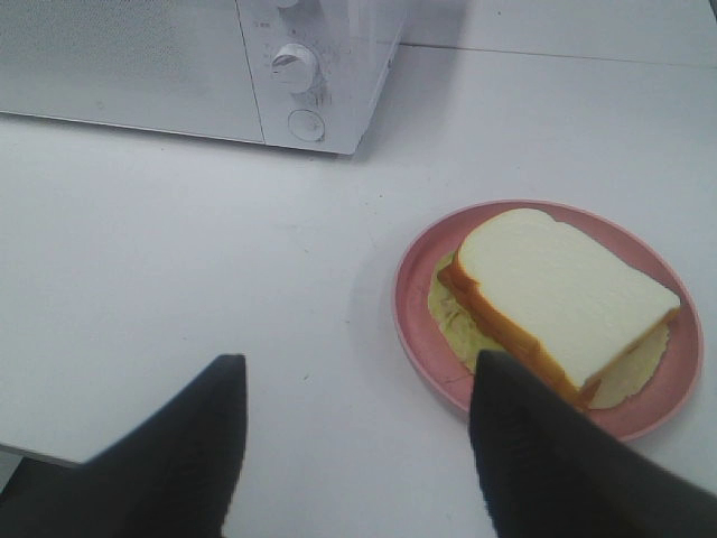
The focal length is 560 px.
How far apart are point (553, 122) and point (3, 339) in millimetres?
542

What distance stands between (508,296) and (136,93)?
0.401 metres

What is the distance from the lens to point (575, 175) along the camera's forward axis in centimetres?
53.7

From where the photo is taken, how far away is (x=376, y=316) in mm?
433

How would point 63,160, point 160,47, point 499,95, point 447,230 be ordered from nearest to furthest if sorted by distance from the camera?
point 447,230 → point 160,47 → point 63,160 → point 499,95

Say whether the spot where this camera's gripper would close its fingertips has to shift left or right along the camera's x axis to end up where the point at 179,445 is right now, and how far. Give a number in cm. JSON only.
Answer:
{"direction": "left", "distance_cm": 2.6}

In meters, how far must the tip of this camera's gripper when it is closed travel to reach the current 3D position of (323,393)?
0.280

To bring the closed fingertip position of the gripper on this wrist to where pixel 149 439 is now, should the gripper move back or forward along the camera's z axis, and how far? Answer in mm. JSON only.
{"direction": "back", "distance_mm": 38}

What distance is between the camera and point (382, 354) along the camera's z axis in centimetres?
41.0

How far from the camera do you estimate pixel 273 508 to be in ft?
1.120

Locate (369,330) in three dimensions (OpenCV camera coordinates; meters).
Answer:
(0.008, 0.062, 0.425)

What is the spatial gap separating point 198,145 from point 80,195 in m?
0.124

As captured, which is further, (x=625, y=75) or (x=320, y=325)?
(x=625, y=75)

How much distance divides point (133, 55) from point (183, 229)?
0.538 feet

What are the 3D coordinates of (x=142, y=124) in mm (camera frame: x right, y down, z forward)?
(-220, -126, 575)

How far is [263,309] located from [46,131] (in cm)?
35.5

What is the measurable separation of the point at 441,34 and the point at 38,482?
644 mm

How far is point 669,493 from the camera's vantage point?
6.9cm

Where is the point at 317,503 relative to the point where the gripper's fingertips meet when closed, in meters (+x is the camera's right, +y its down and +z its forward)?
(-0.025, 0.123, 0.222)

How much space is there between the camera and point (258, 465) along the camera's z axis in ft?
1.176

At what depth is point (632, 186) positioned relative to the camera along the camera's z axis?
52.4 centimetres

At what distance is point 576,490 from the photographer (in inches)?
2.84

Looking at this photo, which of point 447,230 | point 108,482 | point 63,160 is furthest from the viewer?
point 63,160

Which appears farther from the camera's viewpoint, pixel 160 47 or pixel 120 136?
pixel 120 136

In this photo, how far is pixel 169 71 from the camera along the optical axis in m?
0.515

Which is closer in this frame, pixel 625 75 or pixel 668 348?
pixel 668 348

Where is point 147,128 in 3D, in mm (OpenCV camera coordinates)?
(-217, -123, 578)
